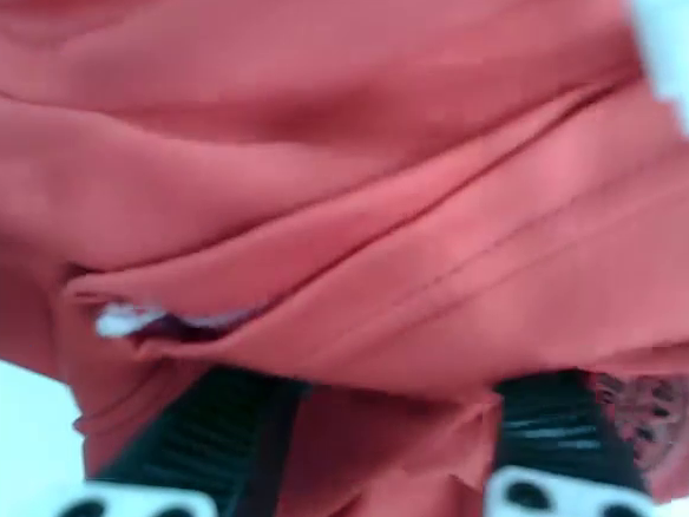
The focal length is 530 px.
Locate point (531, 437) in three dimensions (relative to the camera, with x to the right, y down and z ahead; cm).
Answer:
(3.1, 3.0, 8.8)

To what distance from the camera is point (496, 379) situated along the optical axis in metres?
0.103

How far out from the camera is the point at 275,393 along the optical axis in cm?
10.3

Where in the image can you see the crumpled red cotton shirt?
[362,205]

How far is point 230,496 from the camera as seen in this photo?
80 mm

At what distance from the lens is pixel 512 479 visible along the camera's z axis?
0.256 feet

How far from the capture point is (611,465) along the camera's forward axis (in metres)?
0.082

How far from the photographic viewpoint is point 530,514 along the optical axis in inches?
2.89

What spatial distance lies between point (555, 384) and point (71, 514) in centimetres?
8.4

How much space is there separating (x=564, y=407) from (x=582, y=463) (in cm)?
1.4

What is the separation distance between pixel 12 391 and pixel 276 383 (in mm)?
107

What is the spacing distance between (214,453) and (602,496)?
59 millimetres

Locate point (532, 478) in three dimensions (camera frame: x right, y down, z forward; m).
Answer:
(0.028, 0.032, 0.078)

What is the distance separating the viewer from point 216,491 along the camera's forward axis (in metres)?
0.080

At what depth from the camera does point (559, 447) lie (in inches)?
3.39
